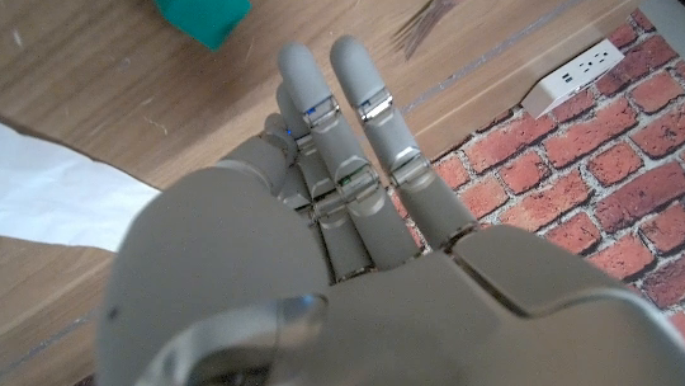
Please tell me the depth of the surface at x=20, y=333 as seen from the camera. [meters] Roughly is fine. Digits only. 0.28
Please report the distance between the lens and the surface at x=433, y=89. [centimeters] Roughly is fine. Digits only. 34
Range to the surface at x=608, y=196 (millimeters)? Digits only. 564
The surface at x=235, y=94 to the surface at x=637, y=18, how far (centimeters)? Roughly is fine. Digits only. 85
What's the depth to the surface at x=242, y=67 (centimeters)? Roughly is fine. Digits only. 17
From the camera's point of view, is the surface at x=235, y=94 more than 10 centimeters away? Yep
